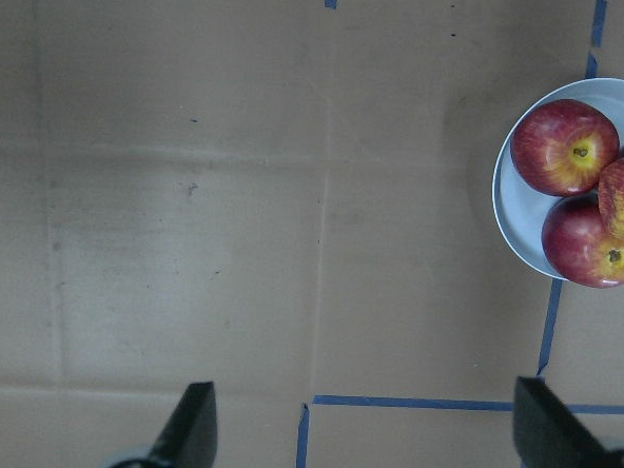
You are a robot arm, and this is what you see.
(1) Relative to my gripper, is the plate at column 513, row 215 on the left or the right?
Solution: right
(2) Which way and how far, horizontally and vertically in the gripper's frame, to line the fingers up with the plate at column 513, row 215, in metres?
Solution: right: 0.160 m, then up: 0.028 m
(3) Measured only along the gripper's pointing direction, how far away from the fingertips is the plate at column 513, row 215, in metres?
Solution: about 0.299 m
